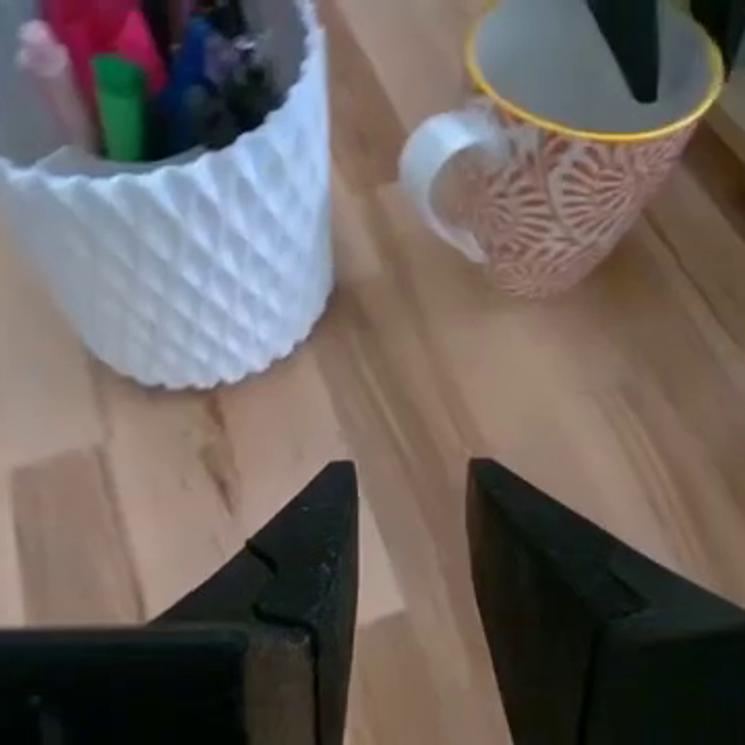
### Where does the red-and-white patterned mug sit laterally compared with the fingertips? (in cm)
right 5.0 centimetres

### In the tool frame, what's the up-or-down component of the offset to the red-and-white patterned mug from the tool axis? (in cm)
up 4.2 centimetres

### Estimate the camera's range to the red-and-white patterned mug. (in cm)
22.4 centimetres

